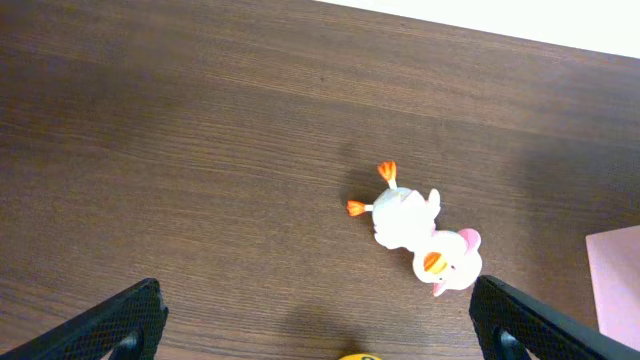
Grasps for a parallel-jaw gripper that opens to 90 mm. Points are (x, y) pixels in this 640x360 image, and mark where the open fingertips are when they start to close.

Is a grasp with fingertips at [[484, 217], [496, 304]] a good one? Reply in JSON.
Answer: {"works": false, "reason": "misses"}

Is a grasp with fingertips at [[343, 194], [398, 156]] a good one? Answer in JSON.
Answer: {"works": false, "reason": "off_balance"}

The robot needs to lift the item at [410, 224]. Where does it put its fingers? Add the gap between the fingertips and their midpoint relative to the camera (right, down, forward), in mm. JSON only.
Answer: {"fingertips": [[388, 265], [447, 199]], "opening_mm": 90, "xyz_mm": [92, 46, 303]}

